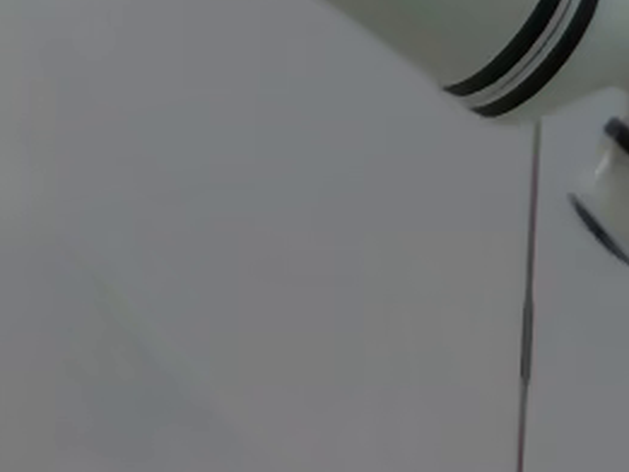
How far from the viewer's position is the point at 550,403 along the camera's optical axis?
2.696 feet

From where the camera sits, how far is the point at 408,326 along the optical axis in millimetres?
817

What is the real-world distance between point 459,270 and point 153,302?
0.171 m

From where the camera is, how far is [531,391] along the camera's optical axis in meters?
0.821

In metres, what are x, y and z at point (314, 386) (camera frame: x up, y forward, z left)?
(-0.085, 0.819, 0.000)

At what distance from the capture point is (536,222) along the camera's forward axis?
0.813 metres

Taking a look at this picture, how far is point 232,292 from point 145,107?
11.1 cm

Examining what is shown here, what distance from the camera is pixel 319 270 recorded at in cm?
81.3

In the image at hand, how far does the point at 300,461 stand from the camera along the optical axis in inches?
32.36

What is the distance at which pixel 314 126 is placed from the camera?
80.8 cm

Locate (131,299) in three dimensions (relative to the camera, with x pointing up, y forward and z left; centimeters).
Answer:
(-3.6, 81.4, 10.1)

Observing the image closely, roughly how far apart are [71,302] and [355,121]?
18.6cm

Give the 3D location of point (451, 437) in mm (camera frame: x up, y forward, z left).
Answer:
(-115, 822, -78)

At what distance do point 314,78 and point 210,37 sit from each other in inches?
2.35

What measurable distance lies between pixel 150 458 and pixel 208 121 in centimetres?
19.2

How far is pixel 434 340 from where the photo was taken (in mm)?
817

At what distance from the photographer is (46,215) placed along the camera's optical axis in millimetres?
810

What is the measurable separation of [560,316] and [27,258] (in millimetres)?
298
